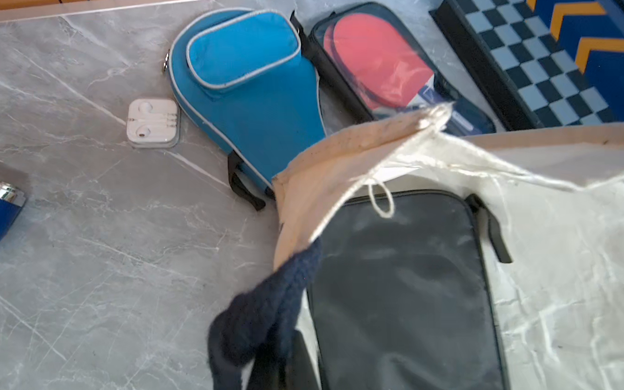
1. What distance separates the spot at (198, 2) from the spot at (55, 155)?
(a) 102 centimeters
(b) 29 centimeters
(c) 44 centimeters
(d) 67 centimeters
(b) 29 centimeters
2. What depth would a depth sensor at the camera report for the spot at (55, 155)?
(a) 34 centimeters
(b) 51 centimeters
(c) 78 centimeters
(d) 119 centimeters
(a) 34 centimeters
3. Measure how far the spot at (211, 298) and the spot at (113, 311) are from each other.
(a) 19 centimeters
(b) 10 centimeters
(b) 10 centimeters
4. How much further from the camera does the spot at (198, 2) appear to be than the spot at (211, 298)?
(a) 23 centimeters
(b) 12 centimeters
(b) 12 centimeters
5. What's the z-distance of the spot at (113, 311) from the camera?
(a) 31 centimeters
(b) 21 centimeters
(a) 31 centimeters
